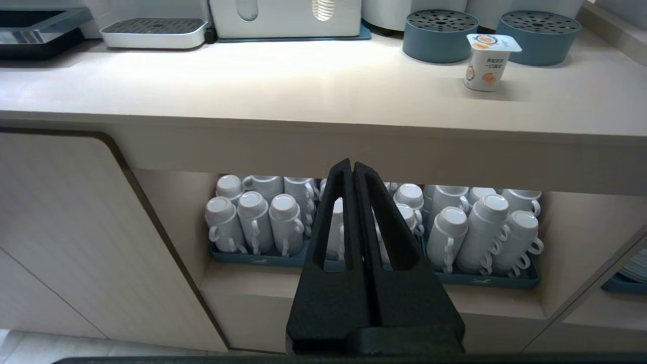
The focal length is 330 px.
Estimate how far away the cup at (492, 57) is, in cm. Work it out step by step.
Real size ≈ 7.8 cm
Edge pixels: (490, 91), (494, 34)
Size in pixels = √((494 - 490)² + (91 - 34)²) = 57 px
Depth = focal length × real size / size in pixels = 330 × 7.8 / 57 = 45.2 cm
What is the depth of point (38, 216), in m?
0.614
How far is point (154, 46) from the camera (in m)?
0.601
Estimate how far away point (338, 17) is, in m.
0.608
